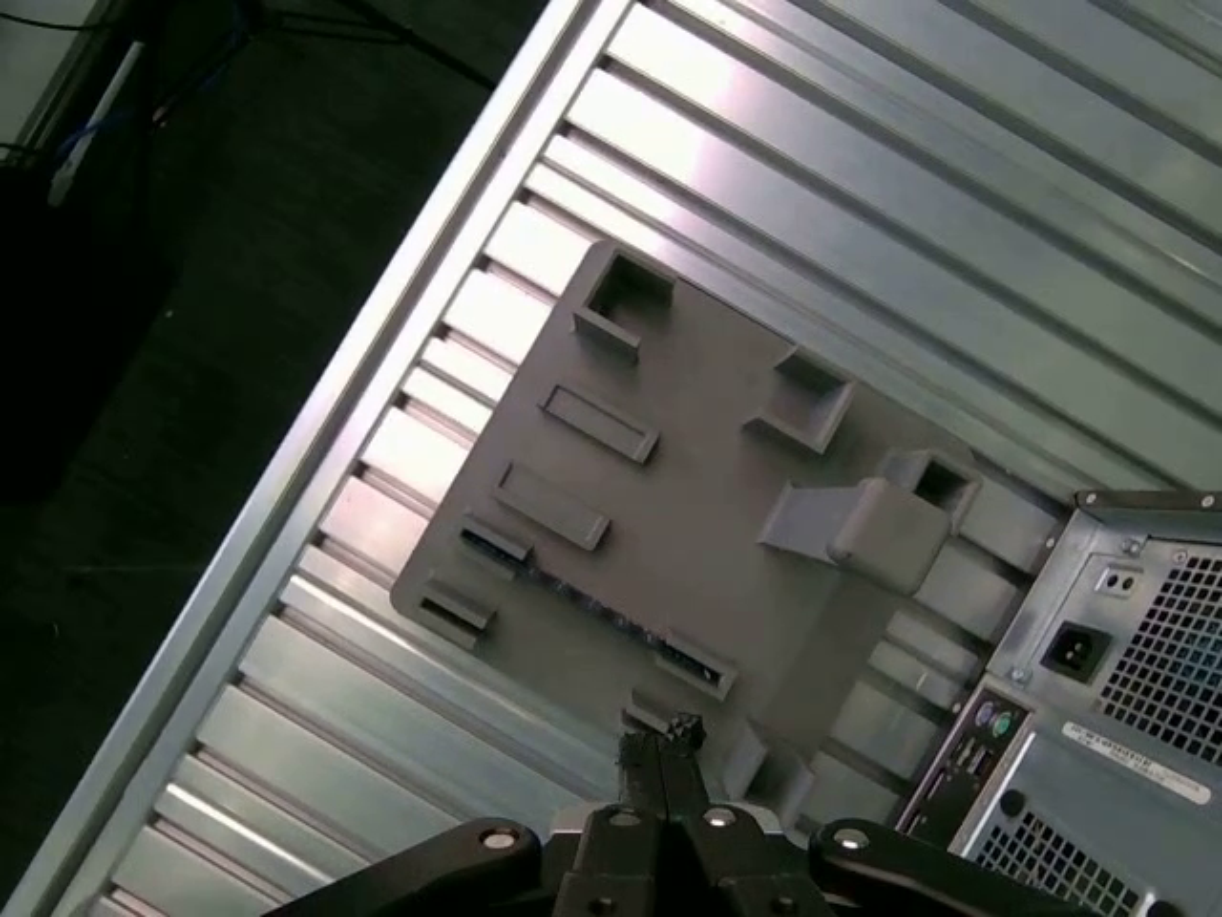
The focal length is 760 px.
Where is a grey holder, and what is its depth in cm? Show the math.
Pixel: (871, 530)
Edge pixels: (843, 566), (875, 479)
Size in the image = √((875 − 843)² + (566 − 479)²) = 93 px
True size ≈ 2.9 cm
Depth = focal length × true size ÷ size in the image = 760 × 2.9 ÷ 93 = 23.7 cm
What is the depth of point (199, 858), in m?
0.364
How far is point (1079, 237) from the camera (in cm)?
37.7
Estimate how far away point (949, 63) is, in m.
0.378
